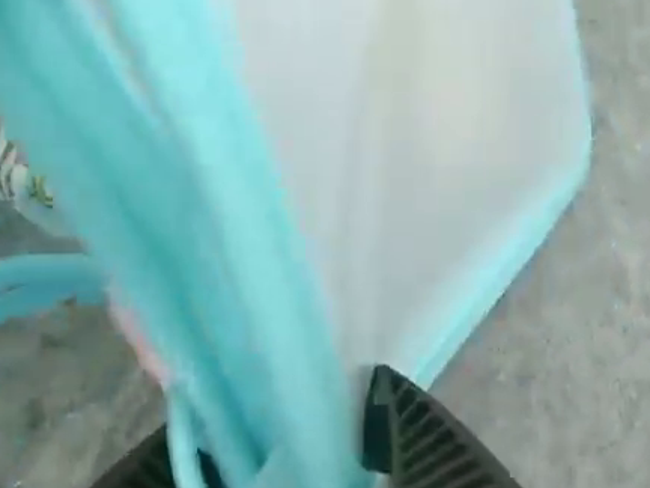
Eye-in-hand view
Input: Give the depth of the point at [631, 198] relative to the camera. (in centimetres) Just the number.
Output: 25.2
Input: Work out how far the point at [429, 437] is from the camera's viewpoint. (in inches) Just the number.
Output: 4.4
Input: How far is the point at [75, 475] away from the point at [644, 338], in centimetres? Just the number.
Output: 19.7
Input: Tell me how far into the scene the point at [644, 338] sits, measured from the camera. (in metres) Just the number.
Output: 0.245
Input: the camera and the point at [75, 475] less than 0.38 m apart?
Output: Yes.
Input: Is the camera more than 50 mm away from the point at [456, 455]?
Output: Yes.
